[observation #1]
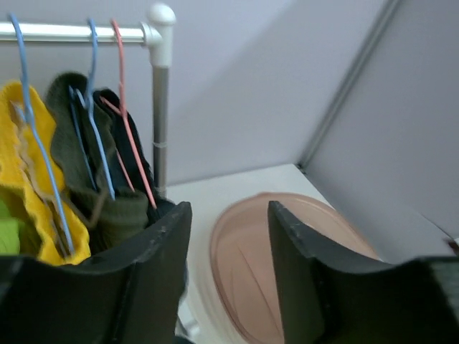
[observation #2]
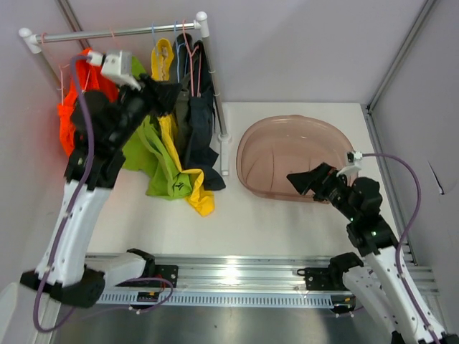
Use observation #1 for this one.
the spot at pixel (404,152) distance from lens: 817 millimeters.
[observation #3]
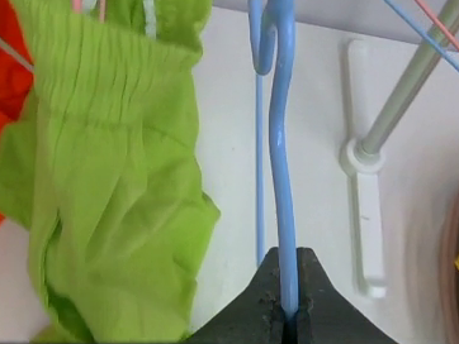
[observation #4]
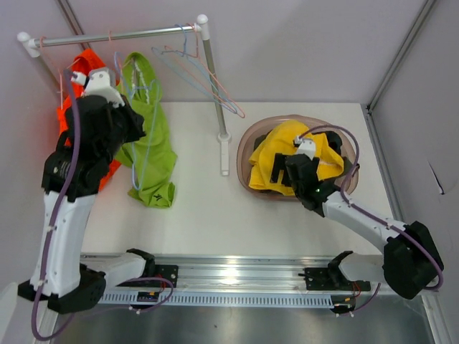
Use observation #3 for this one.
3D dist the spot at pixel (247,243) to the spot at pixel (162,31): 267 millimeters.
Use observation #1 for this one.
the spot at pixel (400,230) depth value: 860 millimeters.
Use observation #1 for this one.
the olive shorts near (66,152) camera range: 370 millimeters.
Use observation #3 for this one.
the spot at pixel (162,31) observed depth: 436 millimeters.
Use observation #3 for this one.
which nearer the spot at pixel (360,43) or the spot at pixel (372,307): The spot at pixel (372,307).
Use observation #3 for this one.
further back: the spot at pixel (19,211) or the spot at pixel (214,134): The spot at pixel (214,134).
